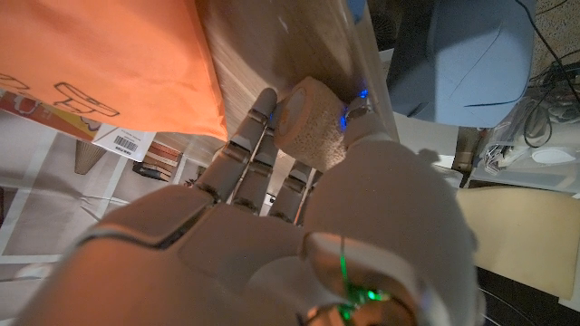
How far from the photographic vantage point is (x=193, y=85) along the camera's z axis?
0.138 metres

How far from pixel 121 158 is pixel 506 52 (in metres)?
1.061

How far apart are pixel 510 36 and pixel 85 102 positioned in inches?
30.00

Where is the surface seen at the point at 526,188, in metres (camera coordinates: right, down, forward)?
(1.580, 0.121, 1.374)

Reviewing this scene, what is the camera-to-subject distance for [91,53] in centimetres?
10.3

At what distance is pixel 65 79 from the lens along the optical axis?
0.116 meters

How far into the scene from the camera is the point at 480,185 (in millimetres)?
1552

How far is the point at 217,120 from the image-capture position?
20.0 cm

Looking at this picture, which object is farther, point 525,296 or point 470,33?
point 525,296

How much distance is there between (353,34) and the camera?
0.105m

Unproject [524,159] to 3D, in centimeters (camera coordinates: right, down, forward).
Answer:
(122.7, -4.8, 107.6)

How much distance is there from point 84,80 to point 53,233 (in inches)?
26.12

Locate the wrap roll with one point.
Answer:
(311,124)

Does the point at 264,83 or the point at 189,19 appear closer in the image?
the point at 189,19

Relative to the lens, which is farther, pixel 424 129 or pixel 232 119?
pixel 424 129

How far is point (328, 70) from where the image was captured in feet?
0.427

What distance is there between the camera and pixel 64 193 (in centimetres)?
53.0

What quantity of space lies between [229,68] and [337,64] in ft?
0.291
